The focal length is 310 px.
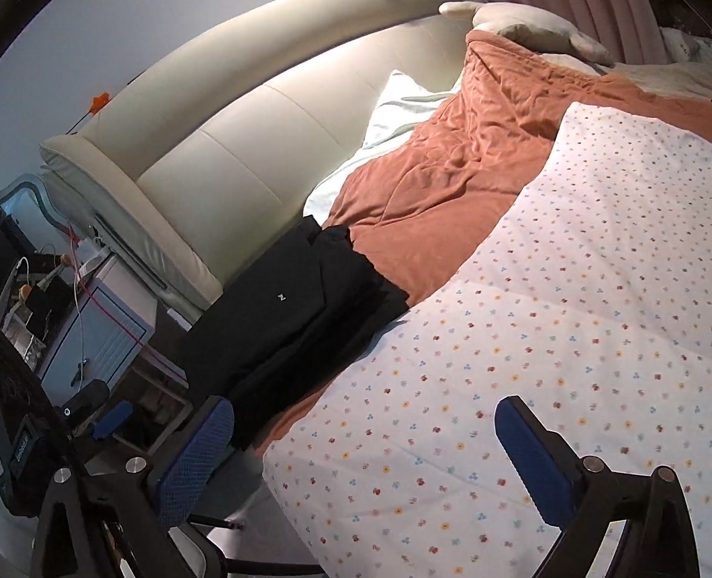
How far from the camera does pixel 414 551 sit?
0.610 ft

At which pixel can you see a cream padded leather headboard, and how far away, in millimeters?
(247, 135), 724 millimeters

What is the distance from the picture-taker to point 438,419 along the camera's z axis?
26.3cm

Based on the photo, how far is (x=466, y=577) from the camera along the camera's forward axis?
0.152 m

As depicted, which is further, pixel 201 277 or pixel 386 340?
pixel 201 277

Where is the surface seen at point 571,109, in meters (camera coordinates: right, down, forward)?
(0.359, -0.320, 0.401)

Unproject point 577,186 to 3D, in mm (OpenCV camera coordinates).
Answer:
(313, -156, 370)

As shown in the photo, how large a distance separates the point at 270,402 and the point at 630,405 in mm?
395

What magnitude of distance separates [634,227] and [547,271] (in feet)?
0.477

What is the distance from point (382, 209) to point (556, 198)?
29.3cm

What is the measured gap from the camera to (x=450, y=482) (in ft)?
0.710

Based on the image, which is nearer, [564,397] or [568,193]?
[564,397]

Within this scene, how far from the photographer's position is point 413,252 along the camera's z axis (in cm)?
46.1

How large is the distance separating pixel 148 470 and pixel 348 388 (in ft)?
0.932

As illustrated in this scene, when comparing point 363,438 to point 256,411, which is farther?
point 256,411

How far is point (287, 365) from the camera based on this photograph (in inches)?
15.34

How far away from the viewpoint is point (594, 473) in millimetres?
55

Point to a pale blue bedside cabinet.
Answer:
[100,331]

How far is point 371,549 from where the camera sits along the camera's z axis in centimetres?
20.0
